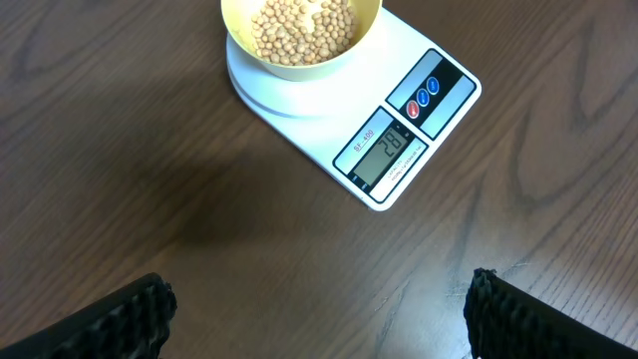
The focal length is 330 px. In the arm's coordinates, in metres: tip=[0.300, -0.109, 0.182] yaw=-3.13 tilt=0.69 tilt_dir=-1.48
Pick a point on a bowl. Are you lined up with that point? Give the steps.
Bowl: at (237, 21)
Going straight down, the gripper lands at: (334, 268)
Error right in the picture: about -0.073 m
Error up in the picture: about 0.188 m
Picture right, in the arm's axes = (cos(yaw), sin(yaw)) = (cos(-3.13), sin(-3.13)) = (-1.000, -0.012)
Picture up, in the arm's axes = (-sin(yaw), cos(yaw)) = (0.012, -1.000)
Move = error right * picture right + error up * picture up = -0.073 * (-1.000, -0.012) + 0.188 * (0.012, -1.000) = (0.075, -0.187) m
New position = tip + move = (0.300, -0.109) + (0.075, -0.187) = (0.375, -0.296) m
Distance to move = sqrt(0.075^2 + (-0.187)^2) = 0.201 m
Lined up (within 0.02 m)? 0.201 >= 0.02, so no
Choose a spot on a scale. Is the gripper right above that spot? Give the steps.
Scale: at (369, 119)
Going straight down, the gripper lands at: (334, 268)
Error right in the picture: about 0.031 m
Error up in the picture: about 0.126 m
Picture right, in the arm's axes = (cos(yaw), sin(yaw)) = (cos(-3.13), sin(-3.13)) = (-1.000, -0.012)
Picture up, in the arm's axes = (-sin(yaw), cos(yaw)) = (0.012, -1.000)
Move = error right * picture right + error up * picture up = 0.031 * (-1.000, -0.012) + 0.126 * (0.012, -1.000) = (-0.029, -0.126) m
New position = tip + move = (0.300, -0.109) + (-0.029, -0.126) = (0.271, -0.235) m
Distance to move = sqrt((-0.029)^2 + (-0.126)^2) = 0.129 m
Lined up (within 0.02 m)? 0.129 >= 0.02, so no
